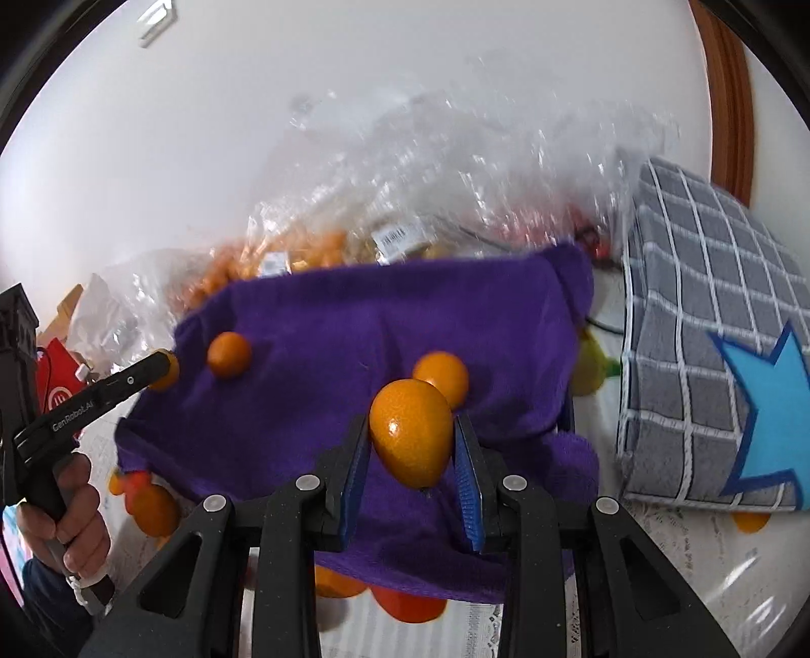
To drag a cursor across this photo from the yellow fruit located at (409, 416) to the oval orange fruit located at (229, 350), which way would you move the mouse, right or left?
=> Left
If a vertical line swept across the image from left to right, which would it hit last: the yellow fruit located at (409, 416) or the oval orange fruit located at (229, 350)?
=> The yellow fruit
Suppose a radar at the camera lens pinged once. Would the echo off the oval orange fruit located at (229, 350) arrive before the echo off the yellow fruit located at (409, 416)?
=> No
